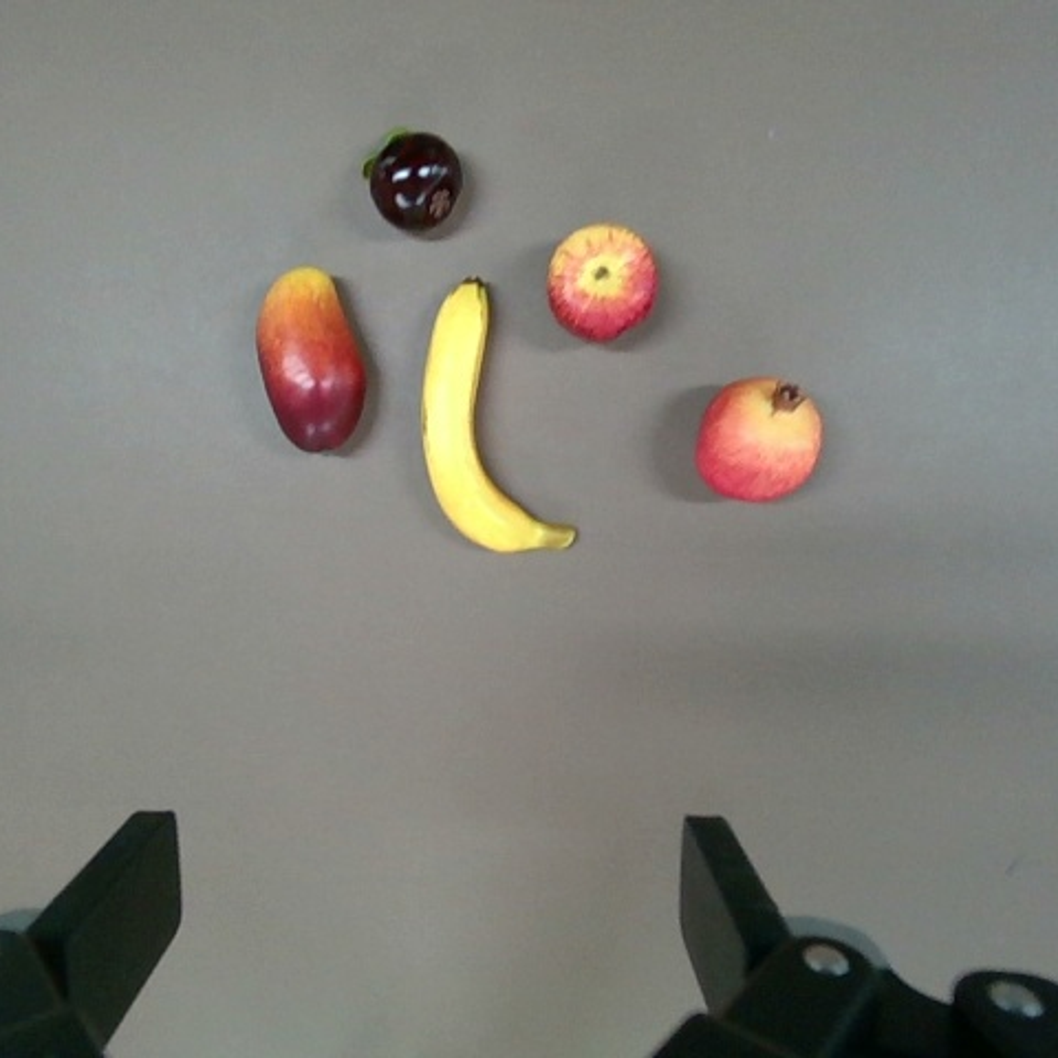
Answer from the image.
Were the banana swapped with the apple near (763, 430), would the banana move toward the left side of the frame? no
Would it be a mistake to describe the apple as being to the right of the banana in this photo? no
